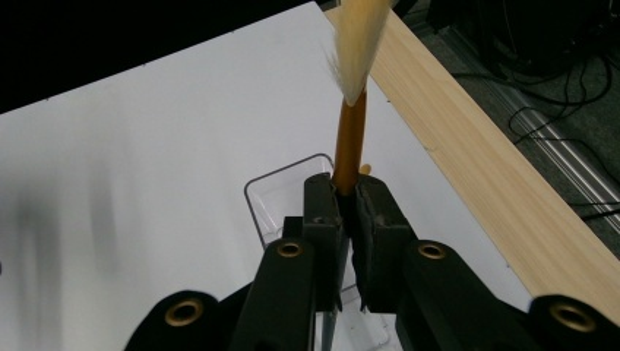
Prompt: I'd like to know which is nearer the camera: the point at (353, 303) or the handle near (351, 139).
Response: The handle near (351, 139) is nearer the lens.

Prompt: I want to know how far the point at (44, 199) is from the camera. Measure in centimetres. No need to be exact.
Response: The point at (44, 199) sits about 34 centimeters away.

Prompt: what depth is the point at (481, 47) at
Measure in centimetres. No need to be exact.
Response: It's 137 centimeters away.

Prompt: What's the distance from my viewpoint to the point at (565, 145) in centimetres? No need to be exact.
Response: About 123 centimeters from the camera.

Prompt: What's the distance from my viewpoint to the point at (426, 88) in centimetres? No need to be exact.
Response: The point at (426, 88) sits about 40 centimeters away.

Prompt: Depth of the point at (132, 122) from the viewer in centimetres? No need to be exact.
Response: Approximately 37 centimeters.

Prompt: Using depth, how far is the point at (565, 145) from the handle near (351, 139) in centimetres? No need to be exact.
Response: Around 151 centimeters.

